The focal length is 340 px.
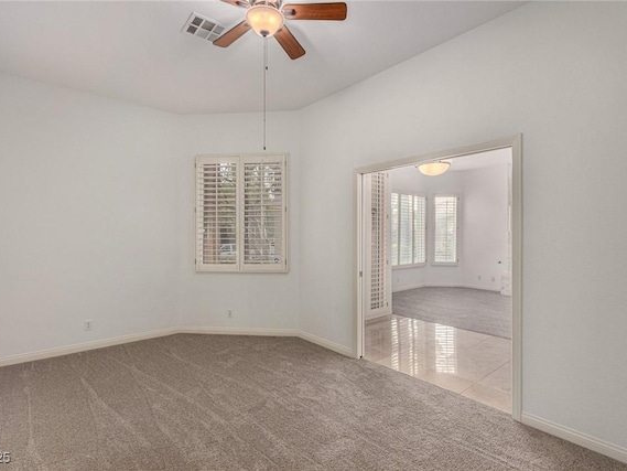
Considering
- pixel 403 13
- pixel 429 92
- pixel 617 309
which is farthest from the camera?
pixel 429 92

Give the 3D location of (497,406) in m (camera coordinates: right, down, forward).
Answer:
(1.53, 1.43, 2.94)

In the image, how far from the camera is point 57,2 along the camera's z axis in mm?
2526

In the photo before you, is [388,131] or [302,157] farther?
[302,157]

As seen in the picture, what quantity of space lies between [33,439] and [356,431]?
7.42 ft

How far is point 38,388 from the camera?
3069 millimetres

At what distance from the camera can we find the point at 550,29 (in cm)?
255

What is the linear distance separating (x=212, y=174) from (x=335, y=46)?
99.1 inches

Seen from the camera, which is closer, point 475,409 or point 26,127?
point 475,409

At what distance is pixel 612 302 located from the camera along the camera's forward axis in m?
2.30

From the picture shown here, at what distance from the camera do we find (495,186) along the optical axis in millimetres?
9013

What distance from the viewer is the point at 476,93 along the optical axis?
2.97 m

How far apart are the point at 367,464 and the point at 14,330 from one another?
394 cm

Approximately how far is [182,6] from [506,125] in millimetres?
2675

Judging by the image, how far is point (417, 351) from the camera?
170 inches

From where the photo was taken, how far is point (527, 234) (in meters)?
2.69

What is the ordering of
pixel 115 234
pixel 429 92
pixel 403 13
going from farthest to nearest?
pixel 115 234 > pixel 429 92 > pixel 403 13

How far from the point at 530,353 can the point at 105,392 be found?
3558 mm

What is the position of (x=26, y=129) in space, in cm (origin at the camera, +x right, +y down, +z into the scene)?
(-322, -119, 374)

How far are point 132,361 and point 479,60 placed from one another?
4.54 metres

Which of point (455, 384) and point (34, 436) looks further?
point (455, 384)

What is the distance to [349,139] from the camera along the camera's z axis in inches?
162

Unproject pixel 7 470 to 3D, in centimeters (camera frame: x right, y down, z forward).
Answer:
(-185, 142, 201)
